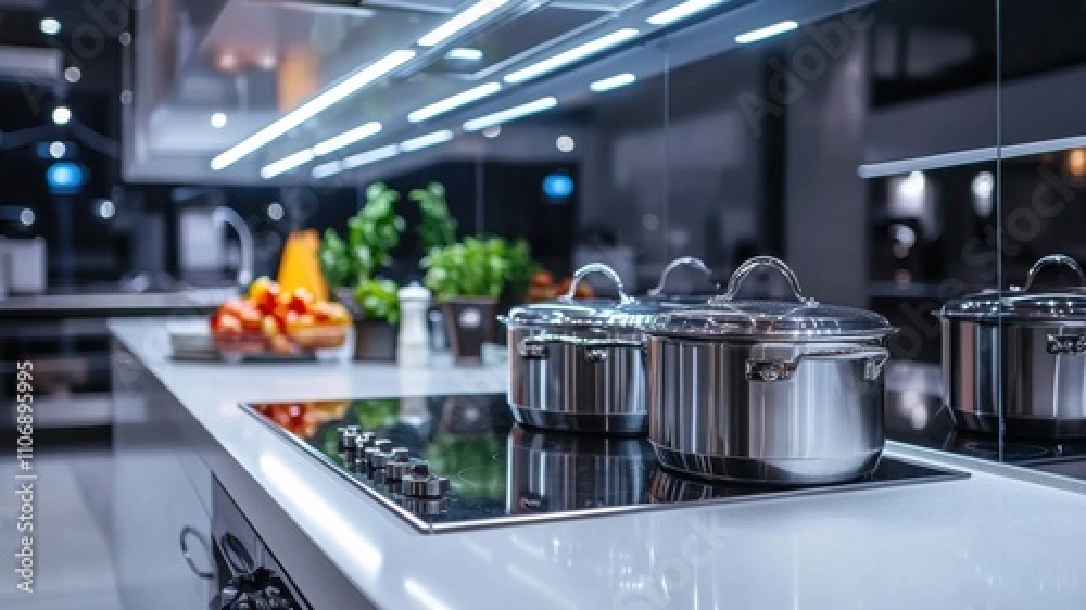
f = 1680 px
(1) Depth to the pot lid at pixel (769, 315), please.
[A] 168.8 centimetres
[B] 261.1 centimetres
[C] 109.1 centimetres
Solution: A
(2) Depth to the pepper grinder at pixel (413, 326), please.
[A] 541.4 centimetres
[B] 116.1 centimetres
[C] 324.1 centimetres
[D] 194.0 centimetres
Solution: C
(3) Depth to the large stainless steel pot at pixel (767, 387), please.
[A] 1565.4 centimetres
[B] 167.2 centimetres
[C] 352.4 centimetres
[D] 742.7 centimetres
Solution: B
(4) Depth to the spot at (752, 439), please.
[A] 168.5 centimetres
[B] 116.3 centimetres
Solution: A
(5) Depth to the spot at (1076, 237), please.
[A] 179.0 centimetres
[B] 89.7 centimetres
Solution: A
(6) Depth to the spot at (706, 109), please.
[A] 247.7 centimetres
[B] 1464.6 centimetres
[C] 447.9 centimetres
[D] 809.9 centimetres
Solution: A
